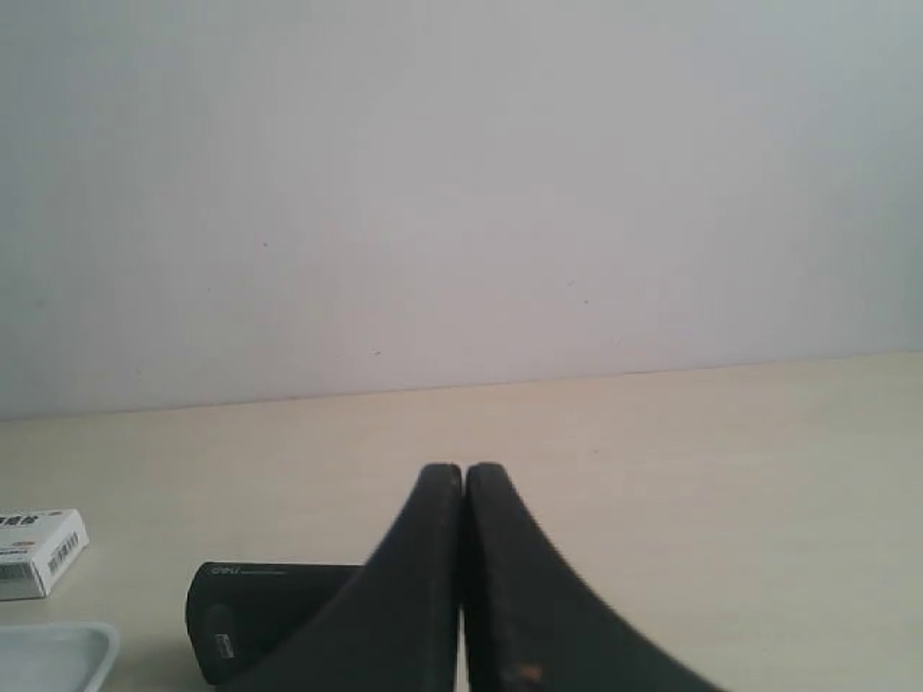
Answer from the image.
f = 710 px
From fingertips to the scanner, what's the distance? Answer in centimetres. -> 26.4
Give the horizontal offset in the image from the fingertips to the tray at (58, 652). Answer in centimetres. -> left by 22.7
How far should I advance the hand so its fingertips are level with the tray? Answer in centimetres. -> 21.9
